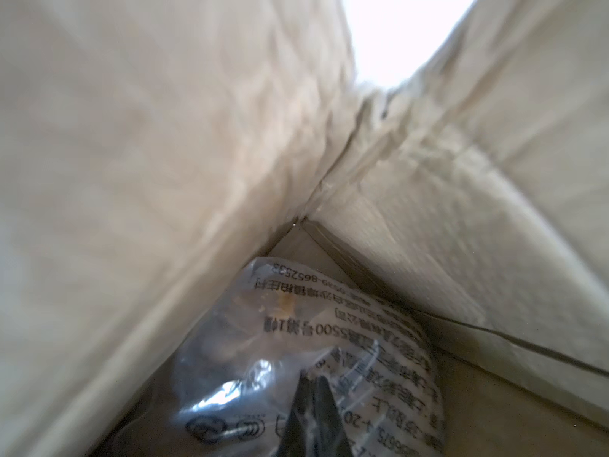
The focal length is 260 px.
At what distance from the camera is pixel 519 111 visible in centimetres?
4.3

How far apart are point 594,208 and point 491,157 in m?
0.018

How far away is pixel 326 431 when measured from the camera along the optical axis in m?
0.061

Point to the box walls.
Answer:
(154, 158)

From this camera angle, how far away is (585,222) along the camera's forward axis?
4.5 cm

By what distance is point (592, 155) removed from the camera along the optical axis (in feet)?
0.132

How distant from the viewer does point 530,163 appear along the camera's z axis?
1.78 inches

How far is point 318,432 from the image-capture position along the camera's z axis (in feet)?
0.201

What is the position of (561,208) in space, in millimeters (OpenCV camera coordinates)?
(47, -3, 46)

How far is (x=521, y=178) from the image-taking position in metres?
0.048

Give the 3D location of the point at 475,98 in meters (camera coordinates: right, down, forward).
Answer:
(0.030, -0.021, 0.046)

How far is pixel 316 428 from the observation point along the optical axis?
2.45 inches

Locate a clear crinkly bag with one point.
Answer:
[312, 328]
